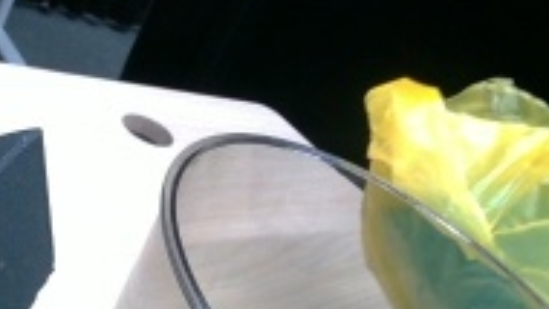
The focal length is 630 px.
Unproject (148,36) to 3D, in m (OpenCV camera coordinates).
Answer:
(-0.356, -0.336, 1.746)

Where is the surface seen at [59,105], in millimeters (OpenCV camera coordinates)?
(-185, -43, 531)

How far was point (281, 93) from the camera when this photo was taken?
1809 millimetres

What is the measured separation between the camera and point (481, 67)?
1.456 metres

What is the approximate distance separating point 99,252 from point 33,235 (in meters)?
0.325

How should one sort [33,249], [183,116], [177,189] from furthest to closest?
[183,116] → [177,189] → [33,249]

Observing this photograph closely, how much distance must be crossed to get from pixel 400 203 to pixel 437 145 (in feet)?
0.224

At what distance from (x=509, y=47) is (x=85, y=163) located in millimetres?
1183

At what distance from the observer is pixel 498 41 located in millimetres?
1432

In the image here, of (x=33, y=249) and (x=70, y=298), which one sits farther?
(x=70, y=298)

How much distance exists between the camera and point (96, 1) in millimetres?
2704

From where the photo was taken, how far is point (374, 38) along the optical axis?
1632 millimetres

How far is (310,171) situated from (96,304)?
0.189 m

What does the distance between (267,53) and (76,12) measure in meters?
1.231

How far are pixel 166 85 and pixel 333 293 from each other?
1697mm

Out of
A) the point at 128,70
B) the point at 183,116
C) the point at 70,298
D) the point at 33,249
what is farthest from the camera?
the point at 128,70

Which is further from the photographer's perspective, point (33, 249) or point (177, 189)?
point (177, 189)

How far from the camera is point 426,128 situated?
1.005 ft

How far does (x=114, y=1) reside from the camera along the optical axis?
274.6cm

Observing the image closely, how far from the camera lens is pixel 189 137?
61.1cm

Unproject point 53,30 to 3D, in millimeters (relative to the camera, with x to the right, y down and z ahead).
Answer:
(-896, -504, 2481)

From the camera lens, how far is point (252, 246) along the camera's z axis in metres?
0.227
